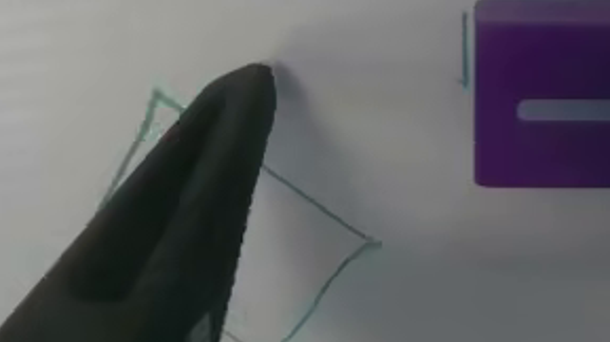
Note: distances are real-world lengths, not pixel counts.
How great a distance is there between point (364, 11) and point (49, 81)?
0.063 metres

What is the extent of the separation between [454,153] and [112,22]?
0.222 feet

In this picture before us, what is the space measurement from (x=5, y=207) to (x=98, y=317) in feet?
0.278

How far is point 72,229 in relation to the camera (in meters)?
0.158

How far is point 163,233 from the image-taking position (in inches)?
3.82

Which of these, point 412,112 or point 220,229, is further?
point 412,112

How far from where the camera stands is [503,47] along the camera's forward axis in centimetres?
10.4

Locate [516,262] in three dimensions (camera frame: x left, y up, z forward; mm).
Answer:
(-44, -19, 139)

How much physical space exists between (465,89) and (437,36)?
0.037ft

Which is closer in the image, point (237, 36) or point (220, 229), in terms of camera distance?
point (220, 229)

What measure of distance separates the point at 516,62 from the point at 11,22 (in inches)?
3.67

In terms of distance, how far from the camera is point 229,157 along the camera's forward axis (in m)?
0.108

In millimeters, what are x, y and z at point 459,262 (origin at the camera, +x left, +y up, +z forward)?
(-33, -19, 142)

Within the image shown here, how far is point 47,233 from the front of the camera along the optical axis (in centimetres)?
16.0

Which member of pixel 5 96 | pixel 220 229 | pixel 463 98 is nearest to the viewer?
pixel 220 229

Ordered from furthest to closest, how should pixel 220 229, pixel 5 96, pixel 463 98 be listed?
pixel 5 96 → pixel 463 98 → pixel 220 229

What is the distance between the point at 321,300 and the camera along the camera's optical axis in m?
0.154

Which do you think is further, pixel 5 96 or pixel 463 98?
pixel 5 96

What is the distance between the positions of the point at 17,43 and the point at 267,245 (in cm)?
6.1

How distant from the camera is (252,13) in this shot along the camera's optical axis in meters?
0.126

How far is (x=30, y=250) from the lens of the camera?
16.3 centimetres

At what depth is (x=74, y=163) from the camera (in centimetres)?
15.0

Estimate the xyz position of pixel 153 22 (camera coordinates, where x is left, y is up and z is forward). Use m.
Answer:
(0.027, 0.027, 0.131)
